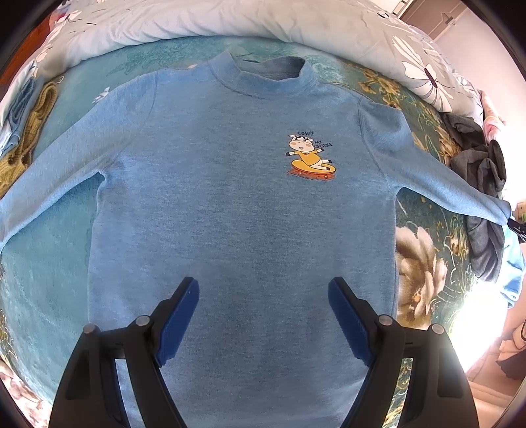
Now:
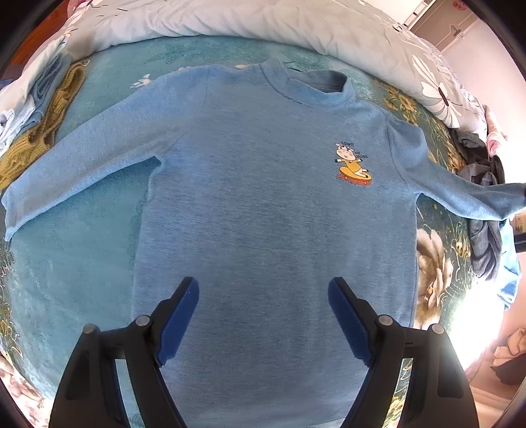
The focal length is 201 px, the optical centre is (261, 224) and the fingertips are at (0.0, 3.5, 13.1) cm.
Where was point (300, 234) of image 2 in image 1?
[240, 242]
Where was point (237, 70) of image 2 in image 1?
[186, 71]
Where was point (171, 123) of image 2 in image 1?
[120, 135]
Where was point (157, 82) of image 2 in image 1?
[110, 95]
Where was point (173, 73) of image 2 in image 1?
[123, 85]
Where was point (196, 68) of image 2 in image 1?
[145, 76]
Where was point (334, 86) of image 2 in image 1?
[294, 73]
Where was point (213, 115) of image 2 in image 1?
[157, 121]
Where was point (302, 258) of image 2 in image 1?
[242, 268]
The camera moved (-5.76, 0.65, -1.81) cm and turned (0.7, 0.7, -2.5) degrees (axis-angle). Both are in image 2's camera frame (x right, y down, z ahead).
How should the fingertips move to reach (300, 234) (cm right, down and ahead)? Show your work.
Same point in image 1: (240, 242)
Lens distortion: small
With the camera's turn undone = (240, 242) rotated by (-0.7, -0.7, 2.5) degrees = (237, 244)
Disparity in x = 237 - 300 = -63 px
Pixels from centre = 237 - 261 = -24 px
Depth = (focal length · move right - pixels from centre · move ahead) / disparity = (201 · (-5.76) - (-24) · (-1.81)) / (-63) = (-1157.76 - 43.44) / (-63) = -1201.2 / (-63) = 19.1 cm
Right of the camera = (x - centre x) · depth / focal length = (300 - 261) · 19.1 / 201 = 3.7 cm
Down from the camera = (y - centre y) · depth / focal length = (234 - 224) · 19.1 / 201 = 1.0 cm
From the fingertips = (right, down, depth) - fingertips = (3.7, 1.0, 19.1) - (0.0, 3.5, 13.1) = (3.7, -2.5, 6.0) cm
Between the fingers? no
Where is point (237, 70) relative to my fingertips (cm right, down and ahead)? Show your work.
Same point in image 1: (186, 71)
Lens distortion: too large to triangulate
Depth ≈ 20.3 cm
Right of the camera ≈ -3.0 cm
Down from the camera ≈ -19.9 cm
From the fingertips = (right, down, depth) - fingertips = (-3.0, -19.9, 20.3) - (0.0, 3.5, 13.1) = (-3.0, -23.4, 7.2) cm
Between the fingers? no
